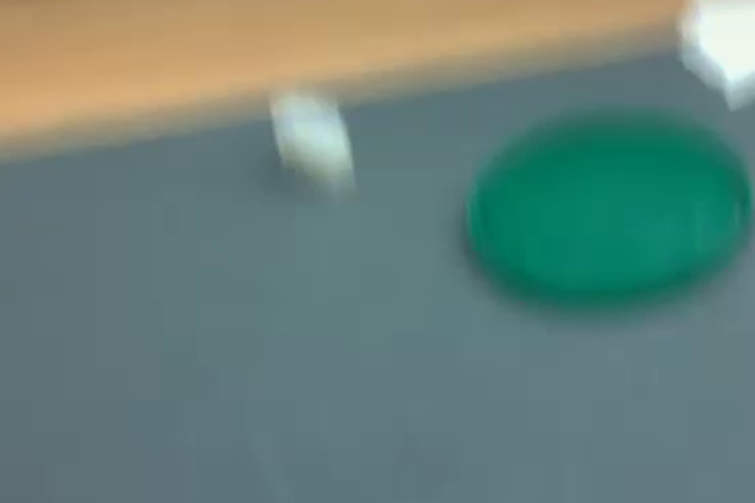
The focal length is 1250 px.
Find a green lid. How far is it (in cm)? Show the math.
Location: (607, 209)
Opposite edges: (469, 209), (749, 209)
Size in the image = 749 - 469 = 280 px
Physical size ≈ 8.4 cm
Distance from the camera = focal length · physical size / size in the image = 1250 · 8.4 / 280 = 37.5 cm
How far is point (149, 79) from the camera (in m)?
0.48
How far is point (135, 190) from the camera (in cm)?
42.8
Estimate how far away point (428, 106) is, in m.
0.44
